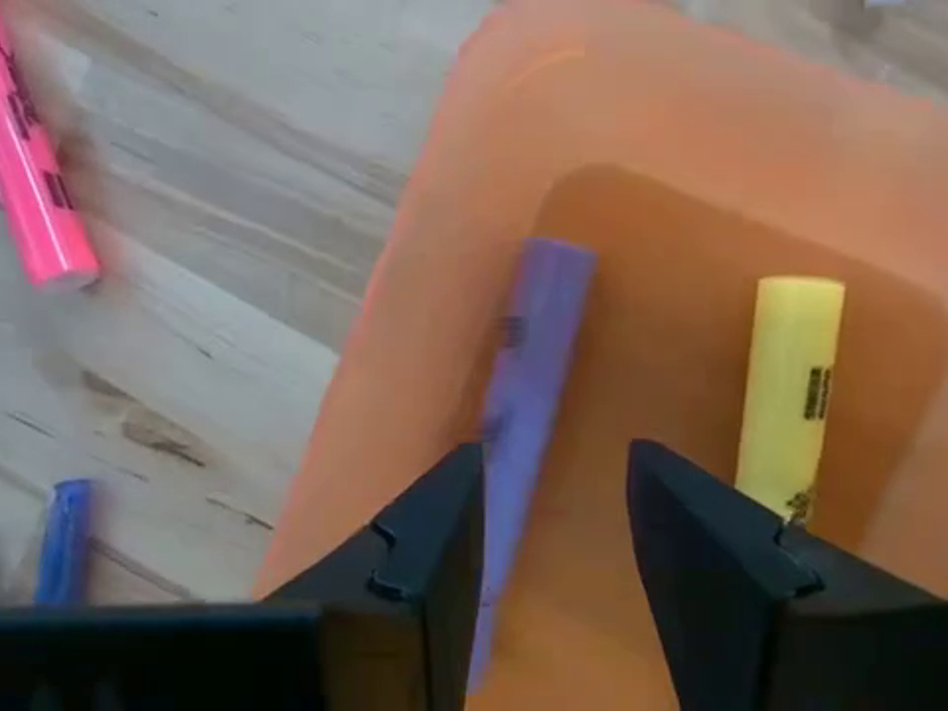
Question: After a horizontal flip of the picture, would the blue-ended marker seen at (62, 565) sit further to the right or left than the yellow marker seen at (798, 299)?
Answer: right

Question: Moving the yellow marker seen at (798, 299) the least distance sideways to touch a side border, which border, right or left, would it touch?
Answer: right

Question: After a quarter turn clockwise of the image, which of the yellow marker seen at (798, 299) or the blue-ended marker seen at (62, 565) lies closer to the left edge?
Answer: the blue-ended marker

Question: In Hebrew reading order, which of the purple marker seen at (557, 265) or the blue-ended marker seen at (62, 565) would be read first?
Answer: the purple marker

